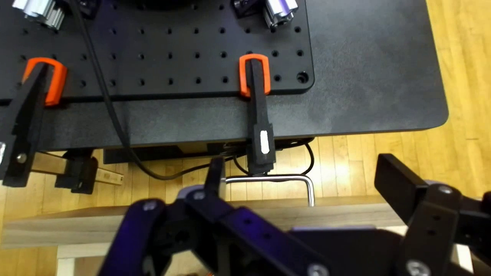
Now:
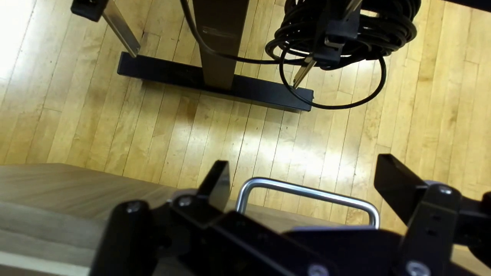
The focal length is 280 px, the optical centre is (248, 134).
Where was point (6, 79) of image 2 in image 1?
[3, 196]
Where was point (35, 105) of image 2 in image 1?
[35, 212]
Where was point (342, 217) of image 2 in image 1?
hidden
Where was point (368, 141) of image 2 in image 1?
[341, 159]
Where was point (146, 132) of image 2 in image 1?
hidden
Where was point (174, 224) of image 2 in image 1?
on the gripper
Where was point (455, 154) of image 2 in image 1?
[420, 150]
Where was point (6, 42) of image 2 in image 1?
out of view
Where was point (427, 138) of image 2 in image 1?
[391, 143]
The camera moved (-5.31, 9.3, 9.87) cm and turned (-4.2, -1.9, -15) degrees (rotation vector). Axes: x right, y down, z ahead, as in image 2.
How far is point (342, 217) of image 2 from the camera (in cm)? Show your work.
Match in image 1: hidden, so can't triangulate
Estimated depth ≈ 95.6 cm
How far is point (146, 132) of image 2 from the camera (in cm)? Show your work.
Match in image 1: hidden, so can't triangulate
Estimated depth ≈ 91.0 cm
